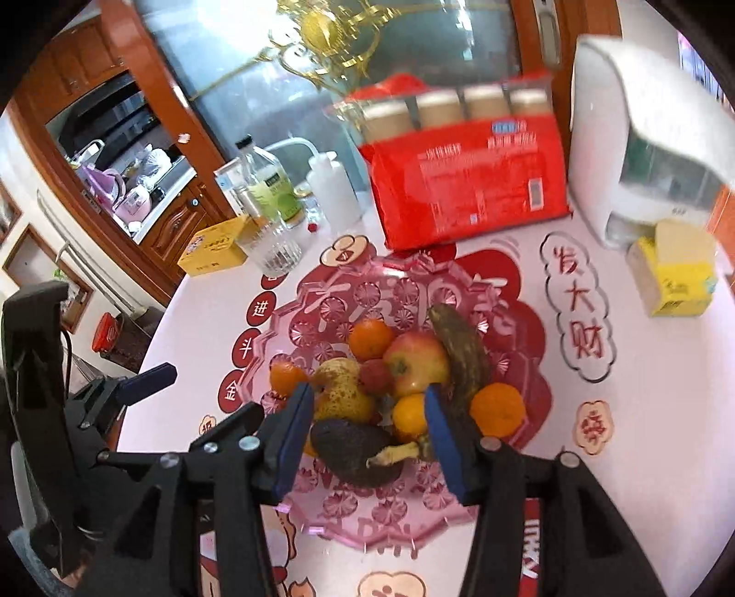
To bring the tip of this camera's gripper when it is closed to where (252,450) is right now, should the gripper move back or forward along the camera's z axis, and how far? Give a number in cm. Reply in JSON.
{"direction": "back", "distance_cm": 5.7}

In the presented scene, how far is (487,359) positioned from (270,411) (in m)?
0.210

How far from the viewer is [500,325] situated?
0.754 ft

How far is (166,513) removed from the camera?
42 millimetres

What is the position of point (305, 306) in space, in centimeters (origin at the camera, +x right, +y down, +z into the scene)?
(-7.0, -1.1, 30.7)

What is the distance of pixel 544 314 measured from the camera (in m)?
0.280

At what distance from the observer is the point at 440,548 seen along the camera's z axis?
0.187m

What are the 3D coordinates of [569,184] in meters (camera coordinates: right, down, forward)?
(0.329, -0.216, 0.334)

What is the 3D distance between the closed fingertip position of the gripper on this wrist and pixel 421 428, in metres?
0.097

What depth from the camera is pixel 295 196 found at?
462mm

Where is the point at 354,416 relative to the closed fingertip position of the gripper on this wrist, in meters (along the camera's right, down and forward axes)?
(-0.014, 0.051, 0.106)

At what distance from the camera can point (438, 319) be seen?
9.20 inches

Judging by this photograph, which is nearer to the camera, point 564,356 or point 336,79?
point 564,356

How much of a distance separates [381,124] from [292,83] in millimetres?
256

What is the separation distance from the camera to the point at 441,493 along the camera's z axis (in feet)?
0.597

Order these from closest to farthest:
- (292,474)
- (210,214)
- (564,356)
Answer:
1. (292,474)
2. (564,356)
3. (210,214)

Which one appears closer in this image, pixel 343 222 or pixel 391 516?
pixel 391 516

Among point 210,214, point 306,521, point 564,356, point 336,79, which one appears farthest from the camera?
point 210,214

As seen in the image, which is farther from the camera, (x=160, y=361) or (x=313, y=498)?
(x=160, y=361)

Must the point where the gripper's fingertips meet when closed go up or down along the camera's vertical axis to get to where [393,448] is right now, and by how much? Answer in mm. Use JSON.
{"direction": "down", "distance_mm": 62}

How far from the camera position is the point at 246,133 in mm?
446

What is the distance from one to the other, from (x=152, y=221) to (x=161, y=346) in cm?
97.8

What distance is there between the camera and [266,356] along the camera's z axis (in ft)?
0.928

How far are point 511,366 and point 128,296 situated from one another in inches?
65.54

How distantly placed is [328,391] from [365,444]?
6.3 cm

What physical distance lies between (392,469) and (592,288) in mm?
318

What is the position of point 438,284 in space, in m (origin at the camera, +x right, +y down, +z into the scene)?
(0.071, -0.033, 0.276)
